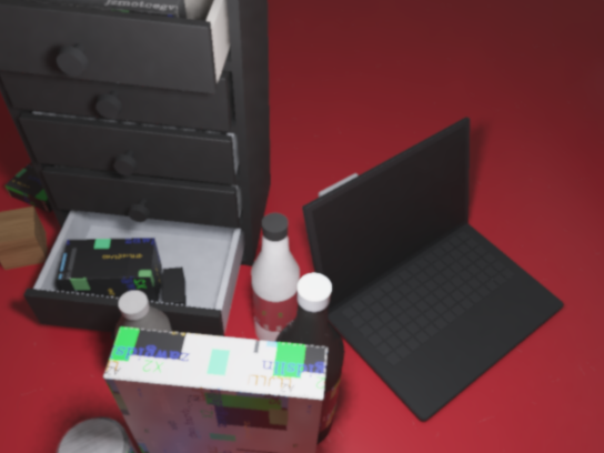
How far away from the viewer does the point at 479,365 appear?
807 millimetres

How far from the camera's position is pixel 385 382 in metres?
0.791

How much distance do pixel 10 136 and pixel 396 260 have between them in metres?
0.724

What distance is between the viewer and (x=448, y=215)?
0.940m

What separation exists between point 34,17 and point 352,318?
1.751 ft

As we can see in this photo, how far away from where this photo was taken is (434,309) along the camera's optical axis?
2.842ft

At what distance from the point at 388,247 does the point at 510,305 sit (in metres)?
0.205

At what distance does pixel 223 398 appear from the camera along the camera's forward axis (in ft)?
1.706

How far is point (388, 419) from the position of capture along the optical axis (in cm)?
76.5

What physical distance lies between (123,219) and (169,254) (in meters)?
0.090

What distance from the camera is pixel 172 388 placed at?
0.514 meters

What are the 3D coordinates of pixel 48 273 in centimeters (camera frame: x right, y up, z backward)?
(-34.3, -6.5, -82.0)

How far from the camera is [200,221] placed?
0.839 m

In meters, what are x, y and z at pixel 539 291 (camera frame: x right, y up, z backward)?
(0.365, -0.100, -0.894)

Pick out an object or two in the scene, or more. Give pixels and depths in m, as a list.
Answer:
- block [173, 285]: 0.834 m
- laptop [421, 274]: 0.907 m
- bottle [274, 280]: 0.721 m
